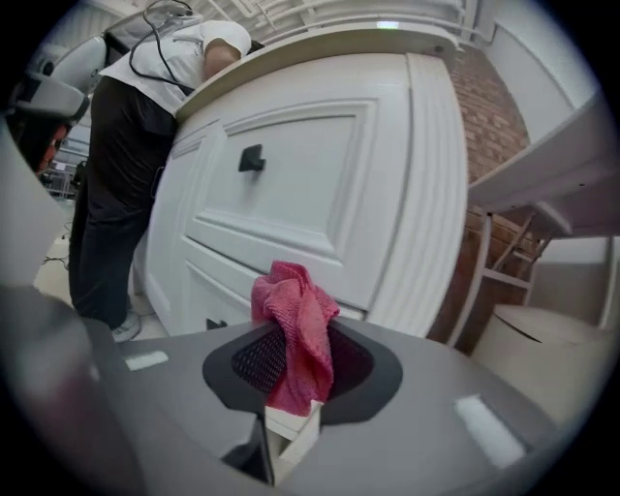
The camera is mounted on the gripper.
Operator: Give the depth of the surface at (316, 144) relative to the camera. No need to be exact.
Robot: 13 centimeters
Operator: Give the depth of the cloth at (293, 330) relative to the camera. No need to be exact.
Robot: 9 centimeters
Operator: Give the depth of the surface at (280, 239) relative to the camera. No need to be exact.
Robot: 14 centimeters
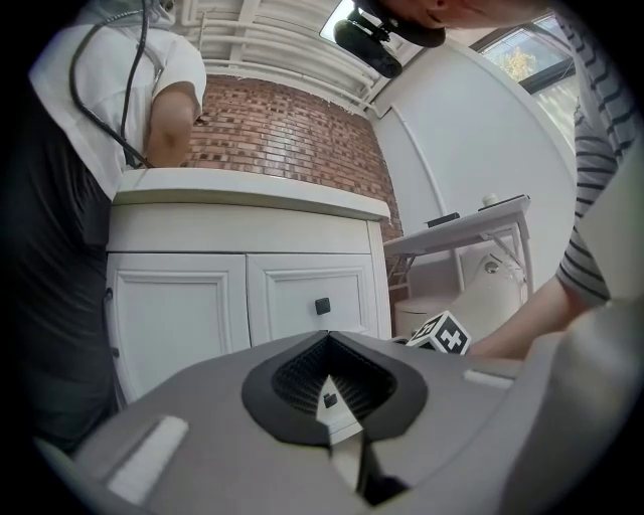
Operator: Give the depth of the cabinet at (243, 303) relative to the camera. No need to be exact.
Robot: 25 centimeters
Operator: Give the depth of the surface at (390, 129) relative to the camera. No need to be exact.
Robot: 134 centimeters
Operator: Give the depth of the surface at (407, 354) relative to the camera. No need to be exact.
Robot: 6 centimeters
